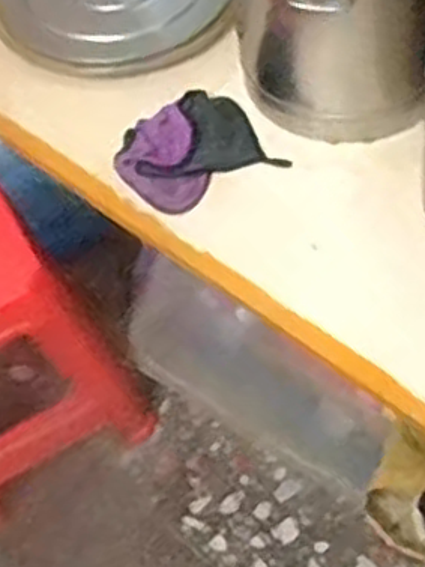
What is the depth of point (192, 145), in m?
1.143
